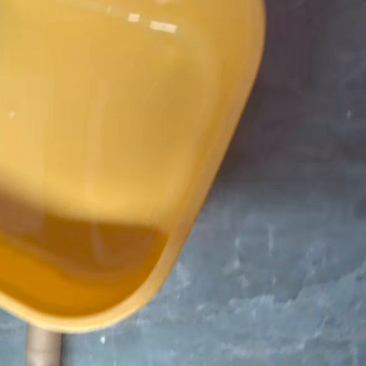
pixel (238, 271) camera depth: 0.24 m
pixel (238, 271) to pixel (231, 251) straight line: 0.01 m
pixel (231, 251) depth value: 0.24 m
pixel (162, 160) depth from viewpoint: 0.24 m
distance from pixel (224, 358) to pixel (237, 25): 0.15 m
